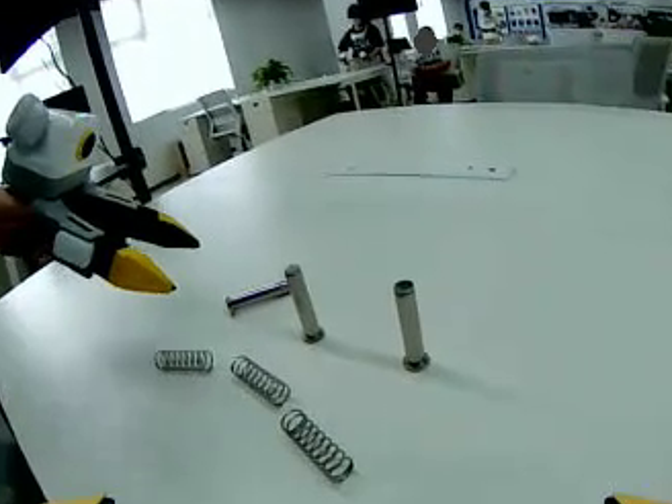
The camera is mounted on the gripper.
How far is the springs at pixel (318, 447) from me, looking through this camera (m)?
0.208 m
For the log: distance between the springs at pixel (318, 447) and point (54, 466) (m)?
0.210 m
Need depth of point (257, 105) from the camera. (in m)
3.987 m
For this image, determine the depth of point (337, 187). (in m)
0.631 m
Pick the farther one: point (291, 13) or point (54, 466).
point (291, 13)
